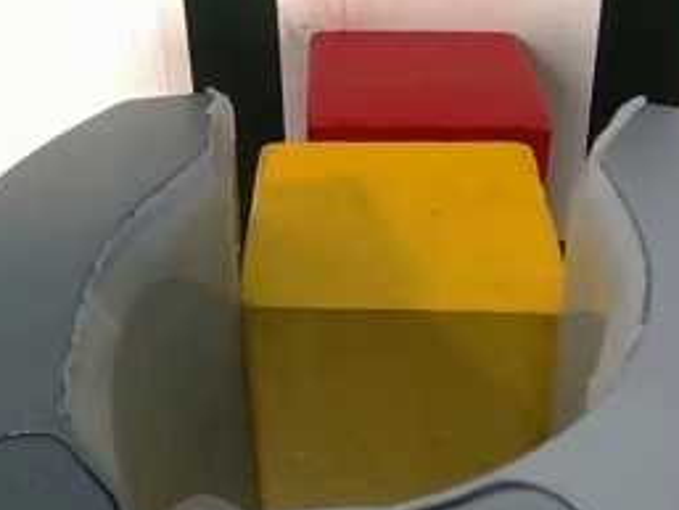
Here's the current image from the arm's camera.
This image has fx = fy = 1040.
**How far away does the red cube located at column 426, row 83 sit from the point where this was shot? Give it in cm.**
~17.8 centimeters

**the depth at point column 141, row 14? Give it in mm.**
~198 millimeters

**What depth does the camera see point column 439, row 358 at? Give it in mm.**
~124 millimeters

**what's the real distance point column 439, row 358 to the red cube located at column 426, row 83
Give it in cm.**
~6.8 centimeters

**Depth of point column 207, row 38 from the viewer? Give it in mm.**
~201 millimeters

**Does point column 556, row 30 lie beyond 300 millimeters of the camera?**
nope

